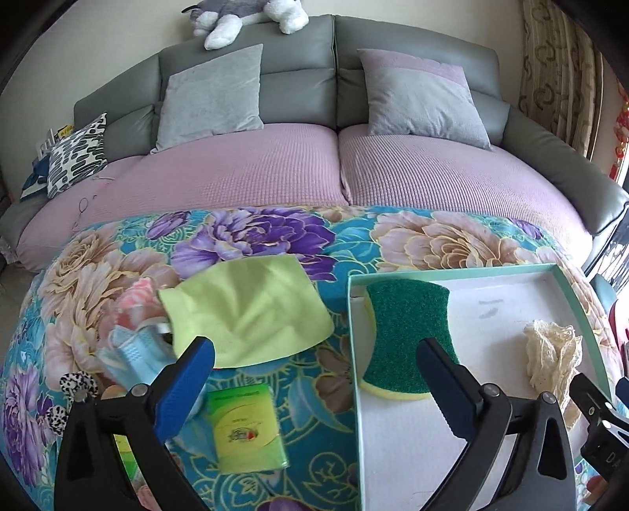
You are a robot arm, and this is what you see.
1. Find the depth of the spot at pixel [197, 353].
around 9.2 centimetres
2. Find the depth of the spot at pixel [377, 335].
around 16.7 centimetres
3. Find the depth of the spot at pixel [321, 125].
around 74.5 centimetres
4. Find the depth of the spot at pixel [460, 441].
around 12.5 centimetres
5. Find the depth of the spot at pixel [124, 146].
around 74.4 centimetres
